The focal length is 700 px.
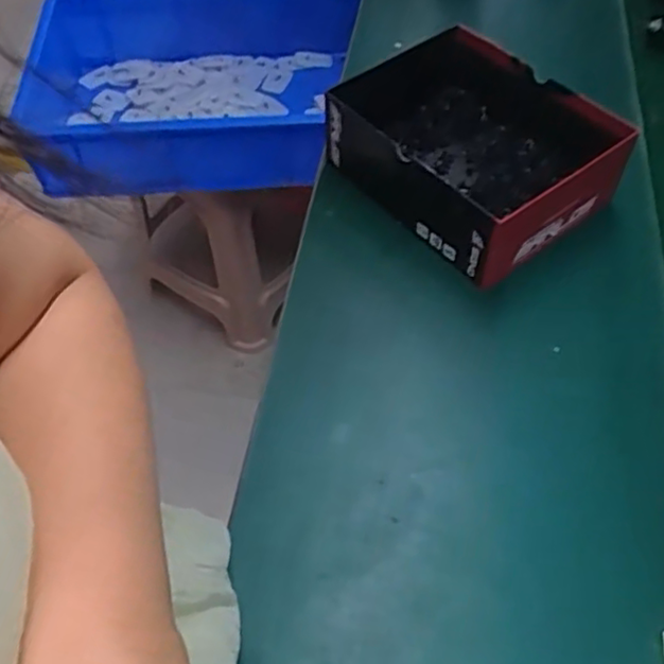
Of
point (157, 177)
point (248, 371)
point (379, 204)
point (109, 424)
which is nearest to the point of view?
point (109, 424)

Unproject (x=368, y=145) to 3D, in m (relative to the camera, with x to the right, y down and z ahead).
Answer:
(0.036, -0.185, 0.698)

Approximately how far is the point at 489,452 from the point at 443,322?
0.132 meters

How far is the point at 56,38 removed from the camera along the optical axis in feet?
4.496

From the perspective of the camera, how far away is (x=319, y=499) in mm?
535

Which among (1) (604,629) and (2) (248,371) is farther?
(2) (248,371)

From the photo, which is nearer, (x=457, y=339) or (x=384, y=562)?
(x=384, y=562)

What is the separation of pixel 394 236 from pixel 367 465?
10.05 inches

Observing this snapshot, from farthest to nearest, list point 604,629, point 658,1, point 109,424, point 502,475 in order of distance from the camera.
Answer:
1. point 658,1
2. point 502,475
3. point 604,629
4. point 109,424

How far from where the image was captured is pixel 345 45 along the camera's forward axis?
1426 mm

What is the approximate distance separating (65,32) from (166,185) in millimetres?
470

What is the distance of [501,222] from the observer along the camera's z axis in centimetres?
58.3

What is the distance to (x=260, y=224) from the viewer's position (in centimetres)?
171.4

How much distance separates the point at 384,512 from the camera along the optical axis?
20.91 inches

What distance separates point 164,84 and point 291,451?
3.176ft

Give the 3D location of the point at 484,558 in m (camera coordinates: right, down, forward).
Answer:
(0.109, 0.162, 0.503)

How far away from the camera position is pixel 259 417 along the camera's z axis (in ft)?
1.886

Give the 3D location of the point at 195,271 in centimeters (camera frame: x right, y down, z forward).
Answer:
(-28.7, -12.8, 147.4)

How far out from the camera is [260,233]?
1.735m

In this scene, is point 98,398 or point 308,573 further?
point 308,573

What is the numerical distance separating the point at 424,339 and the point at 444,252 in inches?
3.83

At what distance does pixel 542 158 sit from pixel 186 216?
0.813 m

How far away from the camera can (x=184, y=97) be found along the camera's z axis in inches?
51.70
